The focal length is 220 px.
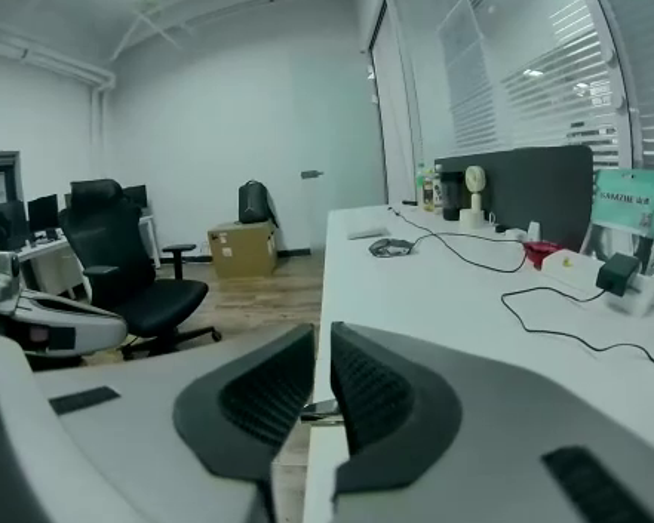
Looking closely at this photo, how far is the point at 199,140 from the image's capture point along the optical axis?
7.862 ft

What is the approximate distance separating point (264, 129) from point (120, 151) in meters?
2.41

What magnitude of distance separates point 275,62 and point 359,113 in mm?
1336

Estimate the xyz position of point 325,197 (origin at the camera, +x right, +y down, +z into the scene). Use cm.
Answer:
(-1.4, -68.0, 232.8)

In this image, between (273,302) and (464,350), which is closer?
(464,350)

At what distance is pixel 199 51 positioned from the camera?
194.6cm

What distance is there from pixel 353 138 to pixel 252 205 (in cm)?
139.6

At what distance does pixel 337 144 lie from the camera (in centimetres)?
215.9

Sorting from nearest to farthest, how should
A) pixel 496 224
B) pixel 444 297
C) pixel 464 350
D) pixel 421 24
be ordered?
pixel 464 350
pixel 444 297
pixel 496 224
pixel 421 24

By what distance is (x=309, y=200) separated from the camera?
91.88 inches

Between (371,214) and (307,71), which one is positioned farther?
(307,71)

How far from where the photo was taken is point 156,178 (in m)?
2.56

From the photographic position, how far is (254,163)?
2.52 metres

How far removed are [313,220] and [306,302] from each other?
3.141 feet

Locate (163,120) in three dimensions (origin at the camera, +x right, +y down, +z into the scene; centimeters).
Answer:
(-229.8, -185.9, 228.0)

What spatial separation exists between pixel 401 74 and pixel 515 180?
1.25 m

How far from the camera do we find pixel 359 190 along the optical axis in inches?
91.20

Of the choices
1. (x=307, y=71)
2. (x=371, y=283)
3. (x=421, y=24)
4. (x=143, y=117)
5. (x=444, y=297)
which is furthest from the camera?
(x=143, y=117)

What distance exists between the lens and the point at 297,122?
2.08 m

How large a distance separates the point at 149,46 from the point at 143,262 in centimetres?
358.1

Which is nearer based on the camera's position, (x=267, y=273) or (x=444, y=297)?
(x=444, y=297)

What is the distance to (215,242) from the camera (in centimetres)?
238.5

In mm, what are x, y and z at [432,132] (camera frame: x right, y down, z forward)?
(628, -729, 1098)
